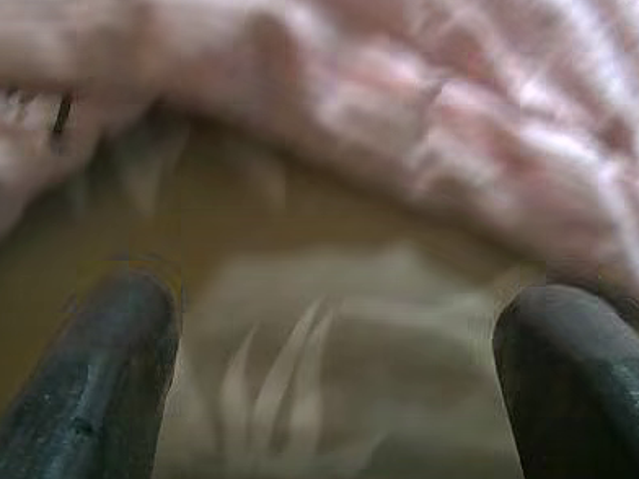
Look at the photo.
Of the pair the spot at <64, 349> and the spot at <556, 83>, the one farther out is the spot at <556, 83>.
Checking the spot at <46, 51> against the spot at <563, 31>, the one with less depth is the spot at <46, 51>.
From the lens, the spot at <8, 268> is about 183 mm away.
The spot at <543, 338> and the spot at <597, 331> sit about 8 mm from each other.
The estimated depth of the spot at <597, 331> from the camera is 80 mm.
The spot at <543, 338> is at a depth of 86 mm.
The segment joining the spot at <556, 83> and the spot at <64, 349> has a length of 173 mm.
